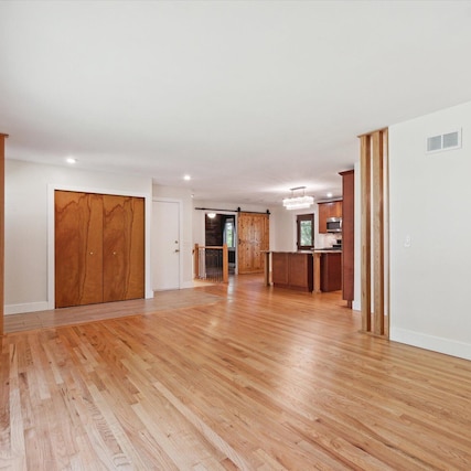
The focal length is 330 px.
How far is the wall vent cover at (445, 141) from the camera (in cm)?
342.4
